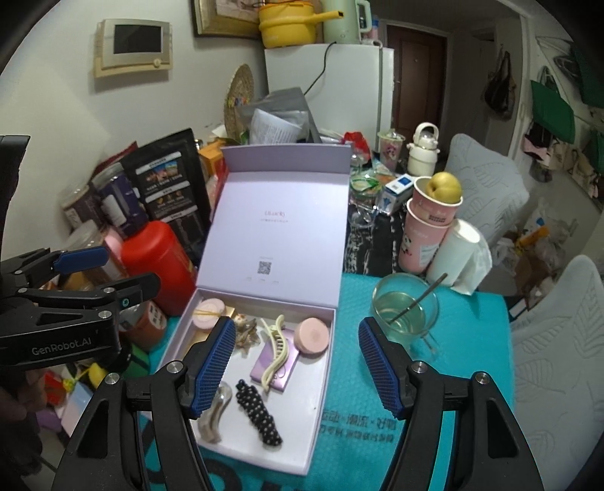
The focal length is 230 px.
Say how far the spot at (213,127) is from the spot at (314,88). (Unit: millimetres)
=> 423 millimetres
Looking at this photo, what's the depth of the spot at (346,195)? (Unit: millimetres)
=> 354 millimetres
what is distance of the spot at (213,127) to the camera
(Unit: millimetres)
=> 657 millimetres
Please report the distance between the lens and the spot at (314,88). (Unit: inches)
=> 28.9 inches
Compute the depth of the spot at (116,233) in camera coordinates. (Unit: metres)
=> 0.303 metres
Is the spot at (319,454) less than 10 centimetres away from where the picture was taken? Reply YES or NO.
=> NO
